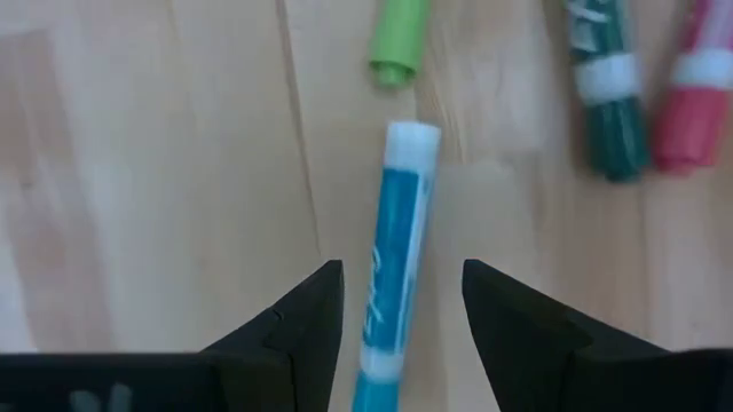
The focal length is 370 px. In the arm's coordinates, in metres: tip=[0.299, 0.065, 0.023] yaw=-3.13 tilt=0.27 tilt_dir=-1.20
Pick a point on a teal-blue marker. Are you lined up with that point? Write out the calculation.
Teal-blue marker: pixel (394, 252)
Spot straight below the gripper: (403, 257)
Offset right in the picture ≈ -0.003 m
Offset up in the picture ≈ 0.002 m
Picture right, in the arm's axes = (cos(yaw), sin(yaw)) = (cos(-3.13), sin(-3.13)) = (-1.000, -0.012)
Picture up, in the arm's axes = (-sin(yaw), cos(yaw)) = (0.012, -1.000)
Move = offset right * picture right + offset up * picture up = -0.003 * (-1.000, -0.012) + 0.002 * (0.012, -1.000) = (0.003, -0.002) m
New position = tip + move = (0.299, 0.065) + (0.003, -0.002) = (0.302, 0.063) m
Distance to move = sqrt(0.003^2 + (-0.002)^2) = 0.004 m
Lined up (within 0.02 m)? 0.004 < 0.02, so yes
